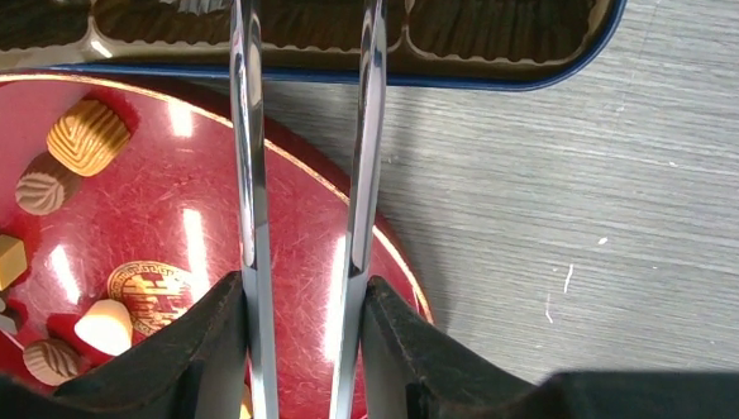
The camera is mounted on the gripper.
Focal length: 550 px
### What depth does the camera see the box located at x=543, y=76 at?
Looks like 13.7cm.

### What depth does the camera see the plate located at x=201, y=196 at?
Looks like 24.7cm.

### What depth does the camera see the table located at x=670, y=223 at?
Looks like 22.8cm.

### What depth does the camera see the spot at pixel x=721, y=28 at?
Looks like 18.2cm.

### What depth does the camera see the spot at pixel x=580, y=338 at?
Looks like 27.6cm.

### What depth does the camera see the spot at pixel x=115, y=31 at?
Looks like 14.8cm.

